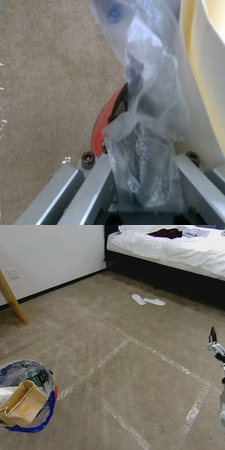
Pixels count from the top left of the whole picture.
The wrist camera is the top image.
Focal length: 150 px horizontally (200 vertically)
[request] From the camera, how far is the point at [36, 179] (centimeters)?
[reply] About 38.9 cm.
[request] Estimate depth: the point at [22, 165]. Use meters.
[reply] About 0.388 m.
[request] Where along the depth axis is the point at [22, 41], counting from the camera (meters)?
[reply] About 0.495 m.
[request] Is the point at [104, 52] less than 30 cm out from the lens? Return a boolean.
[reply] False
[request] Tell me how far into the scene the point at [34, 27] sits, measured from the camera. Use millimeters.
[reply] About 529 mm.
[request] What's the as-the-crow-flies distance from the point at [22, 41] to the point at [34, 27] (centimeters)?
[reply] About 6.6 cm.
